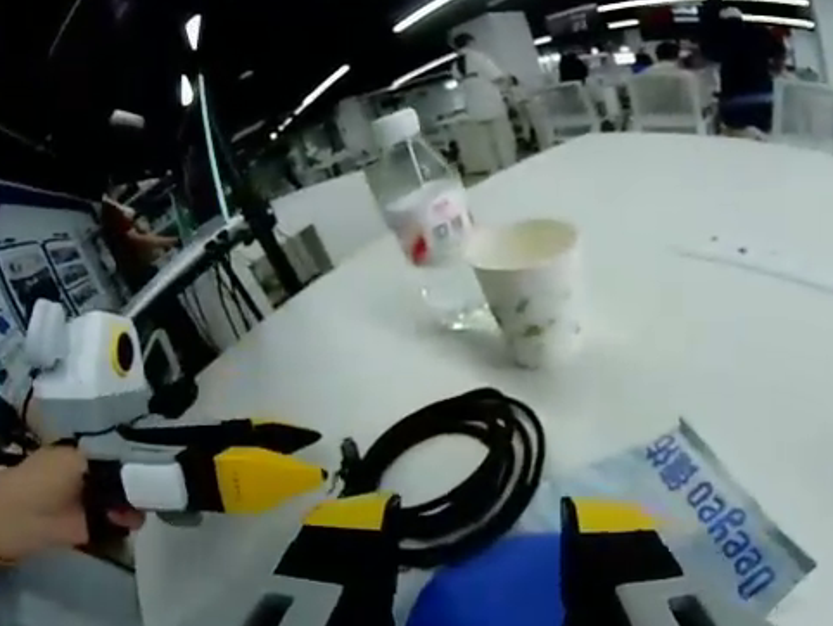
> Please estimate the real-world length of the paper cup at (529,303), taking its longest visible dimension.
3.8 in
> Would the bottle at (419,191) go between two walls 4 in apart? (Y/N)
Y
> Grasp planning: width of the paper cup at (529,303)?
2.1 in
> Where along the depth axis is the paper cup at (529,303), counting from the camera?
7.9 in
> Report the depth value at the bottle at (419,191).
9.2 in
